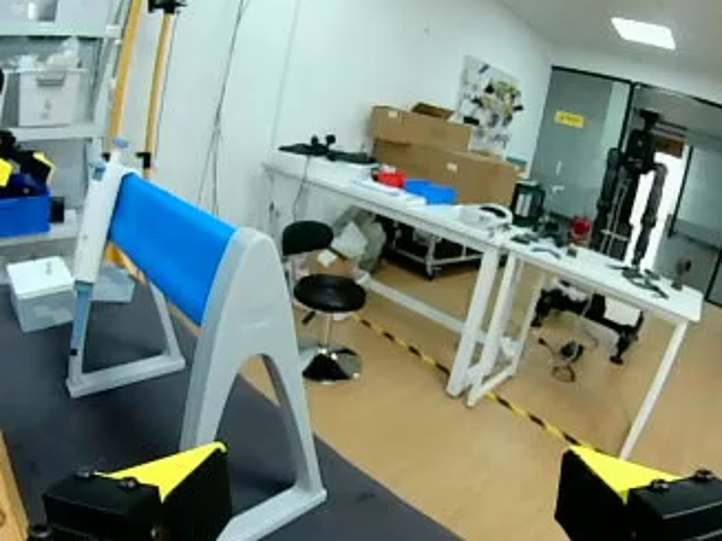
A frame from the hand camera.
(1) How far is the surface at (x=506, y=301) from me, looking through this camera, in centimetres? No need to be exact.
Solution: 179 cm
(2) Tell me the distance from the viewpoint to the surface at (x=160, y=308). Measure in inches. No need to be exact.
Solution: 21 in
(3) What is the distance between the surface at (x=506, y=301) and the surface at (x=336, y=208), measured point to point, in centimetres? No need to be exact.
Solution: 189 cm
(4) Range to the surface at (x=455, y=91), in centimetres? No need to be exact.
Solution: 411 cm
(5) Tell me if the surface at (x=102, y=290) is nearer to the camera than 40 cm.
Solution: No
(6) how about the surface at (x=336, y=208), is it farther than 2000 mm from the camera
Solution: Yes
